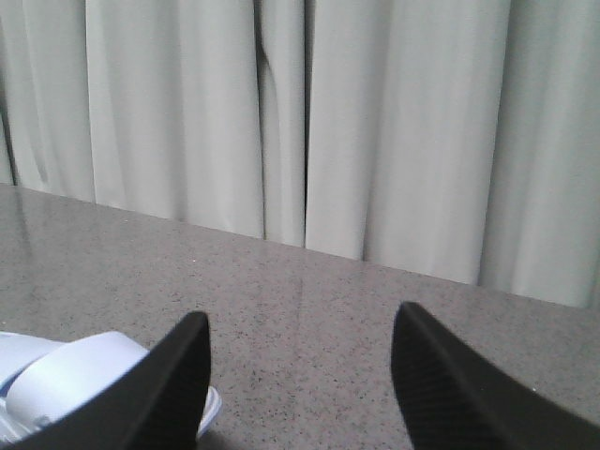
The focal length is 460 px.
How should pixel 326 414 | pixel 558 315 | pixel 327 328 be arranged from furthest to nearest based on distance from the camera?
pixel 558 315 → pixel 327 328 → pixel 326 414

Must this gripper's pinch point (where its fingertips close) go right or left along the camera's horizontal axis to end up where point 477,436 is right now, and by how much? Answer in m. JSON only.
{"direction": "right", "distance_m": 0.024}

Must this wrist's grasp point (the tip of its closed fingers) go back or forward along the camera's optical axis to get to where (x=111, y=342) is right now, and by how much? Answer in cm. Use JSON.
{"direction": "forward", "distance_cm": 22.0}

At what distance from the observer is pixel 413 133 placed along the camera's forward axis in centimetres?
64.1

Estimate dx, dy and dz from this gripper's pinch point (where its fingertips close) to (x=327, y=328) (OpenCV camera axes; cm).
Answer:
(2.7, 10.0, 41.6)

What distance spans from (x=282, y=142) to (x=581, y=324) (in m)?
0.466

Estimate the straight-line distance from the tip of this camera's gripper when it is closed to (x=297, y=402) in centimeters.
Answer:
33.3

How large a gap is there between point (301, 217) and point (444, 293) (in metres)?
0.247

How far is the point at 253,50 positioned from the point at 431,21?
0.261 metres

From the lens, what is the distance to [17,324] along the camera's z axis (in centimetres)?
51.1

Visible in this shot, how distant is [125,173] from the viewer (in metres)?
0.836

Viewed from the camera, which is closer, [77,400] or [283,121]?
[77,400]

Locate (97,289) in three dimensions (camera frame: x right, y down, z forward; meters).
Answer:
(-0.265, 0.095, 0.592)

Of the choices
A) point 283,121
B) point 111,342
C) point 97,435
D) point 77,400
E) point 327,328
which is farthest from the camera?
point 283,121

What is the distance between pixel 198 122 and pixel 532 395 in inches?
29.68

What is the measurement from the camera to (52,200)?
89.9 centimetres

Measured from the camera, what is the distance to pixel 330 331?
527mm

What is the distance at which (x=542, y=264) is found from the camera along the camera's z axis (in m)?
0.616

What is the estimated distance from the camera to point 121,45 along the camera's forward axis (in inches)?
29.57

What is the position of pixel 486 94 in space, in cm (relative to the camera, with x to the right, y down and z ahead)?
(22.9, -15.2, 57.9)

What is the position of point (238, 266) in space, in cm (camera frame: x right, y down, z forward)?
(-9.5, 7.5, 67.2)

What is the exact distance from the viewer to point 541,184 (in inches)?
23.13

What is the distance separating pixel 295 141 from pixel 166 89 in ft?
0.818

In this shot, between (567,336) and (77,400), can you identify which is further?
(567,336)

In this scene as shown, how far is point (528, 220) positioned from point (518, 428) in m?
0.607

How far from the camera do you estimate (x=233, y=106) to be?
28.05 inches

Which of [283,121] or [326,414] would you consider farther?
[283,121]
